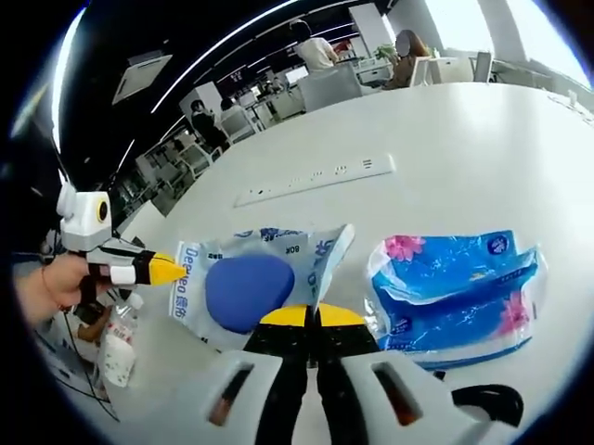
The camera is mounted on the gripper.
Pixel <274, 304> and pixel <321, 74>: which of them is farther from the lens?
Of pixel <274, 304> and pixel <321, 74>, the one with the larger depth is pixel <321, 74>.
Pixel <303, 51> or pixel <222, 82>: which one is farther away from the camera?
Measured from the camera, the farther of pixel <303, 51> and pixel <222, 82> is pixel <222, 82>.
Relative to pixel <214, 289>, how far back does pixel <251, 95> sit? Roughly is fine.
The depth offset of pixel <251, 95> relative to pixel <214, 289> is 2.72 m.
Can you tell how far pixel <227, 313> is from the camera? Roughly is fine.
The estimated depth of pixel <227, 313> from the camera is 0.15 m.
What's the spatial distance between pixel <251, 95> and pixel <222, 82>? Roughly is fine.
The direct distance between pixel <251, 95> and pixel <222, 82> works out to 0.62 m.
